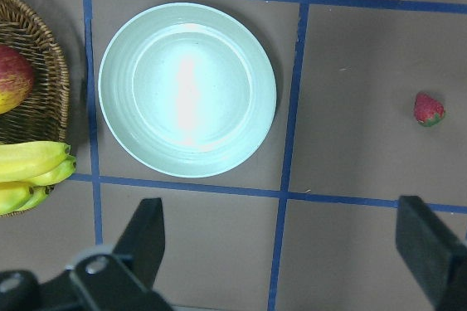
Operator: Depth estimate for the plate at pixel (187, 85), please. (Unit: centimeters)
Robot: approx. 44.0 cm
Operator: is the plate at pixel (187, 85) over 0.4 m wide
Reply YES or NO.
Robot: NO
